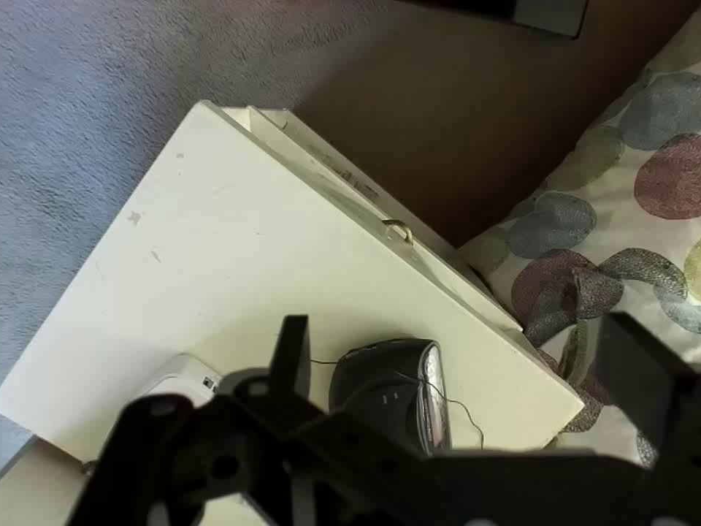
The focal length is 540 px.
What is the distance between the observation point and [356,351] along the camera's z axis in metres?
0.488

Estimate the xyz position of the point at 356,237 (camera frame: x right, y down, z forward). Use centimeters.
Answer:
(0.6, -2.2, 46.7)

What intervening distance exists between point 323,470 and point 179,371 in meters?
0.418

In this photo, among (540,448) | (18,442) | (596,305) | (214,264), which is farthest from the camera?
(18,442)

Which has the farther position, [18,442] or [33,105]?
[18,442]

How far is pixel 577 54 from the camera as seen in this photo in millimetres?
1041

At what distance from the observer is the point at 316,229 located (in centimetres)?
46.5

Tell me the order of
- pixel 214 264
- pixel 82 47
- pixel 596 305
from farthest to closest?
pixel 82 47 → pixel 596 305 → pixel 214 264

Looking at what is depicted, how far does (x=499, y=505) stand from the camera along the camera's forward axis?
7.9 cm

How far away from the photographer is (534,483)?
0.089 meters

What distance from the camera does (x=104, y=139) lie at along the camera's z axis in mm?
1089

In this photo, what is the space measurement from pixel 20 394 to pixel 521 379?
0.478m

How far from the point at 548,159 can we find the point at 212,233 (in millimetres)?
848

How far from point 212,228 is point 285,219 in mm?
64

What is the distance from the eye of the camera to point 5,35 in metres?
1.033

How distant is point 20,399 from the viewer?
1.678 ft

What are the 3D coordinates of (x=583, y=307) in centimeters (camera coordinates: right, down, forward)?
(28.4, 5.5, 64.8)

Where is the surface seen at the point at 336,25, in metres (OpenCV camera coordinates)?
(-0.026, -0.454, 1.026)

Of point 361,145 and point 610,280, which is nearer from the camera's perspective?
point 610,280

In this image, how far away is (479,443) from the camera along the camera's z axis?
0.533 meters

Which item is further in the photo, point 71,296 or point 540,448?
point 540,448

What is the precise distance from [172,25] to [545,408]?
0.942m

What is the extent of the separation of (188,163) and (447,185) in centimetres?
75.9
